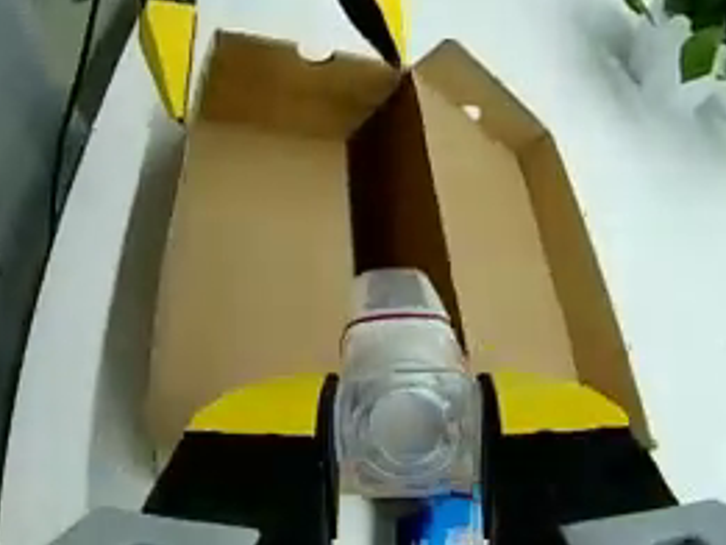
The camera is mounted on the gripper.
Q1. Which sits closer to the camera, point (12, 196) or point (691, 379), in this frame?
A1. point (12, 196)

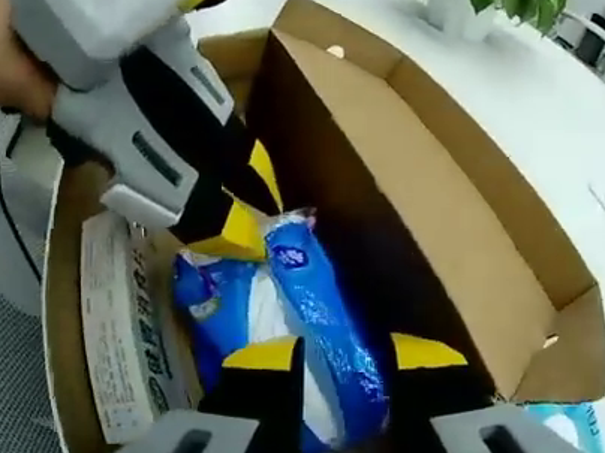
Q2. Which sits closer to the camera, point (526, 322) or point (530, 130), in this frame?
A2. point (526, 322)

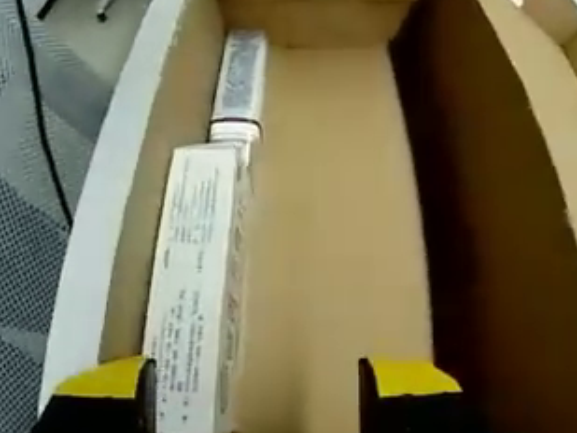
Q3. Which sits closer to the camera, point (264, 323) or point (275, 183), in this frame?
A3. point (264, 323)

